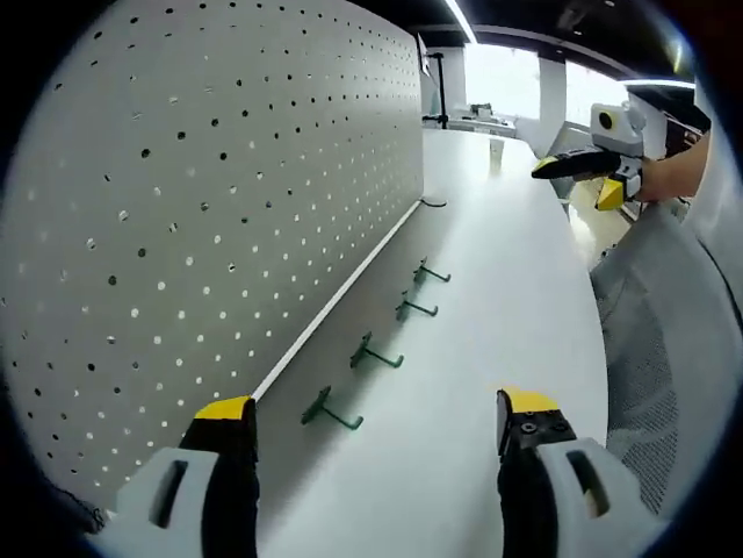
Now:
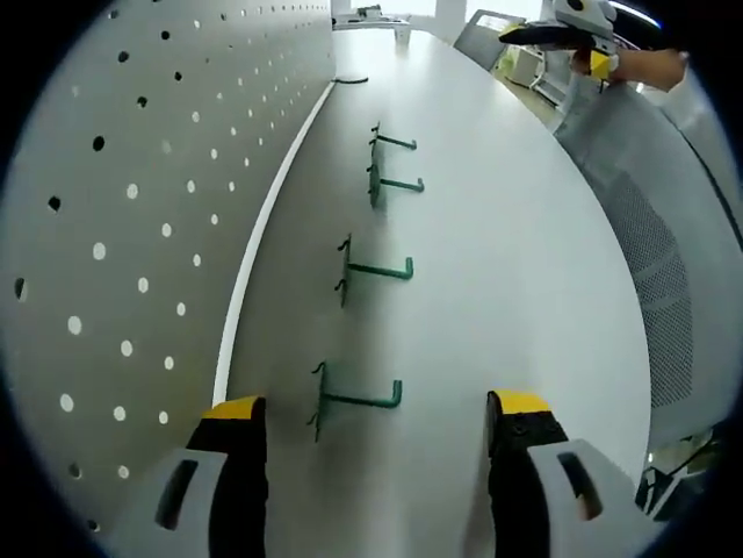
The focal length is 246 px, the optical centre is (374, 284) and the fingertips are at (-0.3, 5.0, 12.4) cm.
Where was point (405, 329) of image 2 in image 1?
[381, 394]
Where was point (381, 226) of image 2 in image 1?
[396, 332]
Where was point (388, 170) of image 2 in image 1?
[415, 296]
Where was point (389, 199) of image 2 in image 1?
[409, 316]
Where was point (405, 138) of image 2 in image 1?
[443, 272]
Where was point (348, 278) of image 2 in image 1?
[361, 356]
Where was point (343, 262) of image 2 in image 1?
[361, 345]
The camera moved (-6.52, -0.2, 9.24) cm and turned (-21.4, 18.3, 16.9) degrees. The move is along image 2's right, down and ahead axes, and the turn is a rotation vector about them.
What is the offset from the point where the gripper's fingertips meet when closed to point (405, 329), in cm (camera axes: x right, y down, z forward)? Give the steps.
In image 1: (381, 394)
Lens distortion: small
Without the rotation = (381, 394) rotated by (21.4, -18.3, -16.9) degrees = (321, 303)
Shift in x = 321 - 405 = -84 px
Pixels from centre = 321 - 374 = -53 px
Depth = (focal length * move right - pixels from centre * move ahead) / shift = (246 * (-6.52) - (-53) * 9.24) / (-84) = (-1603.92 - (-489.72)) / (-84) = -1114.2 / (-84) = 13.3 cm
Right of the camera = (x - centre x) * depth / focal length = (405 - 374) * 13.3 / 246 = 1.7 cm
Down from the camera = (y - centre y) * depth / focal length = (329 - 284) * 13.3 / 246 = 2.4 cm
Offset = (right, down, depth) - fingertips = (1.7, 2.4, 13.3) - (-0.3, 5.0, 12.4) = (2.0, -2.6, 0.9) cm
Between the fingers? no
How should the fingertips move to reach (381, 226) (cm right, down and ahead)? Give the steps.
In image 1: (396, 332)
Lens distortion: small
Without the rotation = (396, 332) rotated by (21.4, -18.3, -16.9) degrees = (316, 243)
Shift in x = 316 - 381 = -65 px
Pixels from centre = 316 - 374 = -58 px
Depth = (focal length * move right - pixels from centre * move ahead) / shift = (246 * (-6.52) - (-58) * 9.24) / (-65) = (-1603.92 - (-535.92)) / (-65) = -1068 / (-65) = 16.4 cm
Right of the camera = (x - centre x) * depth / focal length = (381 - 374) * 16.4 / 246 = 0.5 cm
Down from the camera = (y - centre y) * depth / focal length = (226 - 284) * 16.4 / 246 = -3.9 cm
Offset = (right, down, depth) - fingertips = (0.5, -3.9, 16.4) - (-0.3, 5.0, 12.4) = (0.8, -8.9, 4.0) cm
Between the fingers? no
